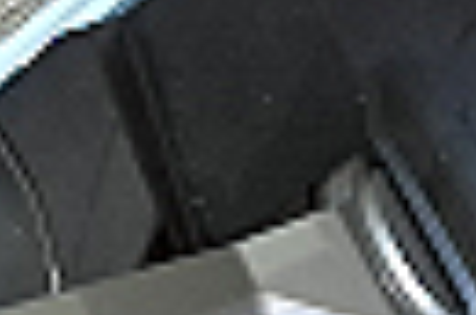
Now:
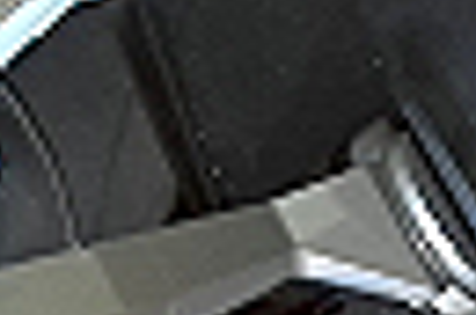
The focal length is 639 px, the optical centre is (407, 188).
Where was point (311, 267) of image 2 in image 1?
[274, 311]
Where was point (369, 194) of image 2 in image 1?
[340, 236]
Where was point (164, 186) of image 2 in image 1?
[145, 216]
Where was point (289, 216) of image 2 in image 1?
[252, 259]
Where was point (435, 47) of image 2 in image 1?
[413, 85]
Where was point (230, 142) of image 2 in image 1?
[212, 173]
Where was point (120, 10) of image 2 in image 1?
[109, 40]
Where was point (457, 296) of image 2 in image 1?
out of view
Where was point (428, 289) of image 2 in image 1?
out of view
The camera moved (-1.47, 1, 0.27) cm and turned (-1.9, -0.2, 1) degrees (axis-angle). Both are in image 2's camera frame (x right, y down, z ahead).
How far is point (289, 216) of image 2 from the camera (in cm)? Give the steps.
Same point in image 1: (252, 259)
Lens distortion: small
Corrected for the turn = (252, 259) rotated by (1.9, 0.2, -1) degrees = (256, 240)
Disparity in x = 256 - 289 = -33 px
Pixels from centre = 256 - 407 = -151 px
Depth = (focal length * move right - pixels from centre * move ahead) / disparity = (639 * (-1.47) - (-151) * 0.27) / (-33) = (-939.33 - (-40.77)) / (-33) = -898.56 / (-33) = 27.2 cm
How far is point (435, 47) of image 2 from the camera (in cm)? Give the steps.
Same point in image 1: (413, 85)
Lens distortion: small
Corrected for the turn = (413, 85) rotated by (1.9, 0.2, -1) degrees = (413, 63)
Disparity in x = 413 - 435 = -22 px
Pixels from centre = 413 - 407 = 6 px
Depth = (focal length * move right - pixels from centre * move ahead) / disparity = (639 * (-1.47) - 6 * 0.27) / (-22) = (-939.33 - 1.62) / (-22) = -940.95 / (-22) = 42.8 cm
